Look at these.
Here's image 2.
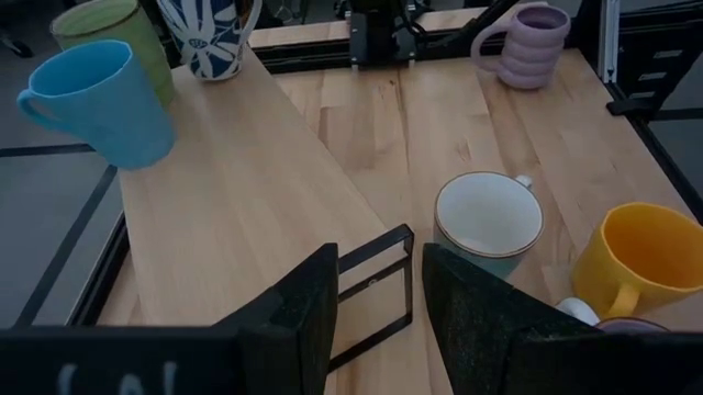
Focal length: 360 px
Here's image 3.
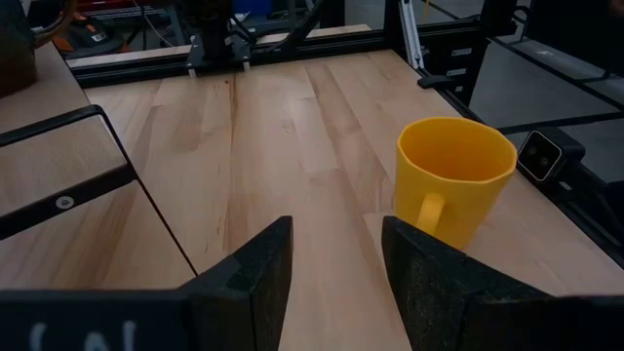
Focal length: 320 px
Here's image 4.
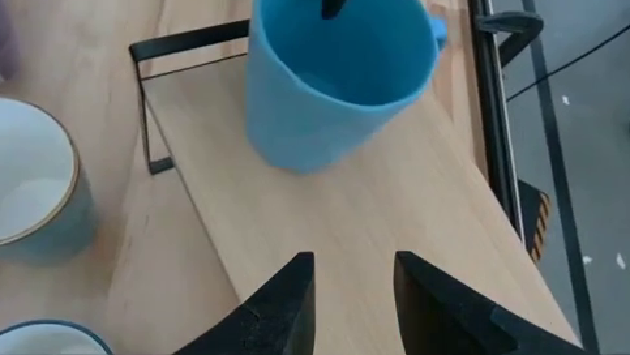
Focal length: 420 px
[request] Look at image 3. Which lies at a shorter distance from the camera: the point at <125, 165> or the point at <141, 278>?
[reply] The point at <125, 165>
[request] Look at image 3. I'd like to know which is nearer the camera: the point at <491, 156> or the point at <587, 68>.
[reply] The point at <491, 156>
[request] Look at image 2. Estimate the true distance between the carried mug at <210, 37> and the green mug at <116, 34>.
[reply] Approx. 0.090 meters
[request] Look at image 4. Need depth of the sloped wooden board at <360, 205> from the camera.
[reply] Approx. 0.276 meters
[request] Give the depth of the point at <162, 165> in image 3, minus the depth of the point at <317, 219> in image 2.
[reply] 0.117 meters
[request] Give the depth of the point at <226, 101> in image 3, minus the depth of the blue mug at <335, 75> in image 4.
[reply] 0.257 meters
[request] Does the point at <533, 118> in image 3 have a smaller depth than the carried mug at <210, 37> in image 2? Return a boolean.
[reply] False
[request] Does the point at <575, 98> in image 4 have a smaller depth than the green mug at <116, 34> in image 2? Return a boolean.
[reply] False
